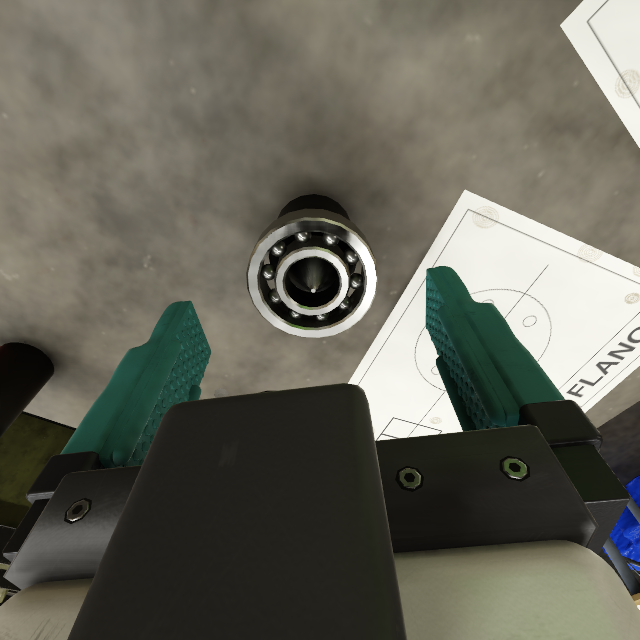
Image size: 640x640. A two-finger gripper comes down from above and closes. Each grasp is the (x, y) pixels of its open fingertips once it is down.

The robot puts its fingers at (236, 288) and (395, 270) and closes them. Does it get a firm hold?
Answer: Yes

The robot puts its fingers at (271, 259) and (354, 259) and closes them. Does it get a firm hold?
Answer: No

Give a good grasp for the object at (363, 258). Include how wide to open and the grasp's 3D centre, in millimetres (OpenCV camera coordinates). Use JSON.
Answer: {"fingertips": [[233, 258], [391, 260]], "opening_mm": 83, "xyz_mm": [-4, -32, 197]}

